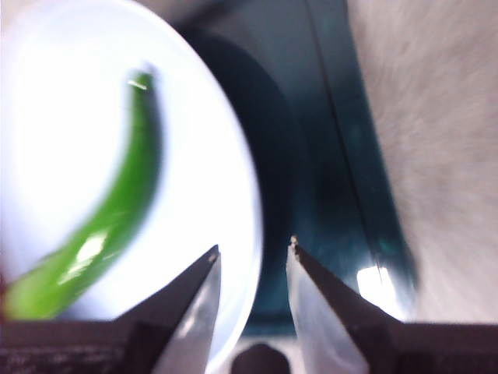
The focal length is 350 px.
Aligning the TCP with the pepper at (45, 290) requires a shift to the left.
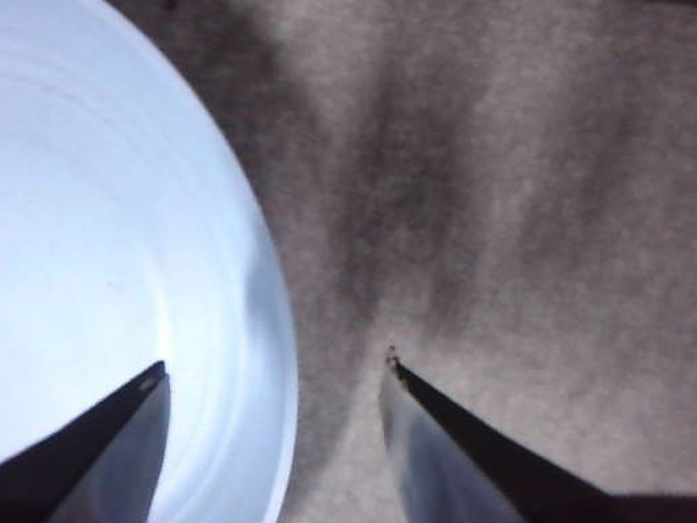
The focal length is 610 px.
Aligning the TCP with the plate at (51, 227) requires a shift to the left.
